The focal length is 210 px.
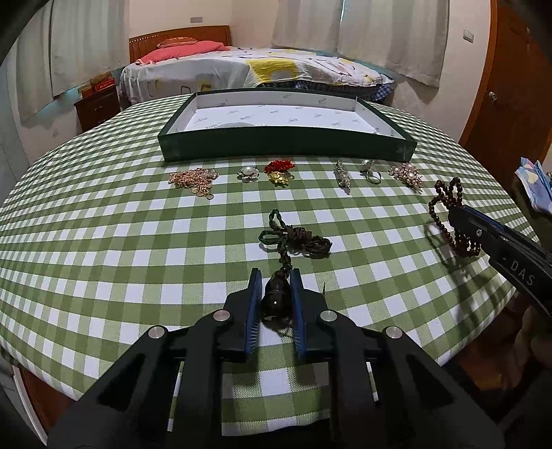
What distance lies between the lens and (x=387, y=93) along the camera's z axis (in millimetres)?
1184

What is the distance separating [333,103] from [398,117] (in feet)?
0.703

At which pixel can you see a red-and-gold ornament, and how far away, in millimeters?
(279, 168), 201 millimeters

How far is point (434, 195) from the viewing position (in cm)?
21.4

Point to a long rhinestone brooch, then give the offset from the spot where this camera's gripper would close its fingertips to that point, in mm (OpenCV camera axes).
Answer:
[342, 176], offset (67, -82, 75)

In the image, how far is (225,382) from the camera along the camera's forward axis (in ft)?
0.280

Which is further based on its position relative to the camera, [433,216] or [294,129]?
[294,129]

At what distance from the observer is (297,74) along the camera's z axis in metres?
0.644

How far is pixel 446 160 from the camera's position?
0.988 feet

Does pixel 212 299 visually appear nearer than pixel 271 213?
Yes

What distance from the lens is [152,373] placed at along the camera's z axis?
42 mm

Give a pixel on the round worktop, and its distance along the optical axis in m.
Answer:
[104, 242], 0.137 m

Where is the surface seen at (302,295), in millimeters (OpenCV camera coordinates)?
(11, 32, 91)

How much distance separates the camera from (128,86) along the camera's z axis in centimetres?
129.4

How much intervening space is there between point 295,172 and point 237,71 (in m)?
0.550

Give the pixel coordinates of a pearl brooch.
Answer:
[247,172]

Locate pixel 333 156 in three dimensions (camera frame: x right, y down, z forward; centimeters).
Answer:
(6.9, -8.0, 24.3)

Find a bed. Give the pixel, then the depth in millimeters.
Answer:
[242, 69], 524 millimeters

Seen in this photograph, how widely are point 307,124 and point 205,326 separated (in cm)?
31.3

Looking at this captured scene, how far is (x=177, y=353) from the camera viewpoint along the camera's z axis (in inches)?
2.32

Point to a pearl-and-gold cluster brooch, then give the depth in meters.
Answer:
(405, 174), 0.218 meters

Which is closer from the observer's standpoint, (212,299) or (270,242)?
(212,299)

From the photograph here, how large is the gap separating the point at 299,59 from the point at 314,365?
3.756ft
